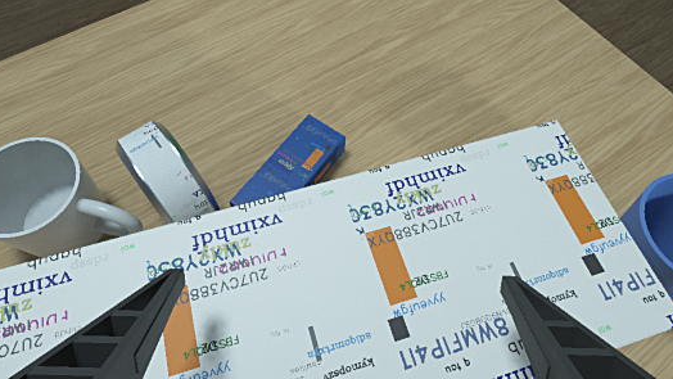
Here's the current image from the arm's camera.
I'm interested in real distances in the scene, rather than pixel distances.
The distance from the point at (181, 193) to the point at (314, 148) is 11.4cm.
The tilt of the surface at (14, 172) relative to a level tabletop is 85 deg.
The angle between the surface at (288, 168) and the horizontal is 0 deg.
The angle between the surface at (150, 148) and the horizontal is 4 deg.
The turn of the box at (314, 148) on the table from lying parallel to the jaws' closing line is 56 deg.
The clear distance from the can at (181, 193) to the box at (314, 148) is 0.9cm.
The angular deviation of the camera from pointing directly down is 25 deg.
